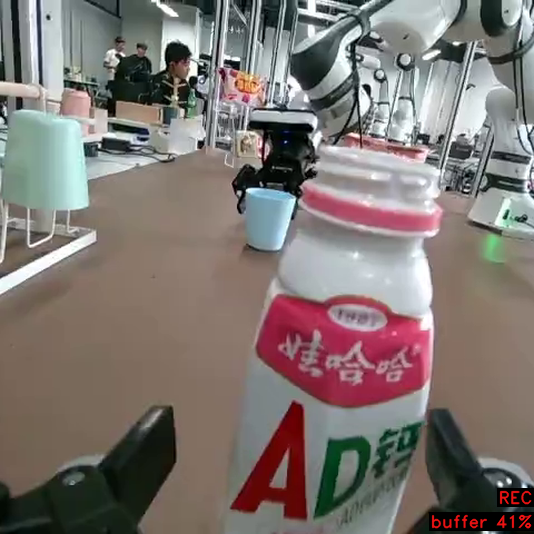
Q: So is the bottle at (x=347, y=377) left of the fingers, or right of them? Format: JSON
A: {"estimate": "right"}
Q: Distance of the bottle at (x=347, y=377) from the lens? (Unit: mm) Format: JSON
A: {"estimate_mm": 116}
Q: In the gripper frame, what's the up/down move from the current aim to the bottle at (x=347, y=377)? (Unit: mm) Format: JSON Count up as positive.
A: {"up_mm": 28}
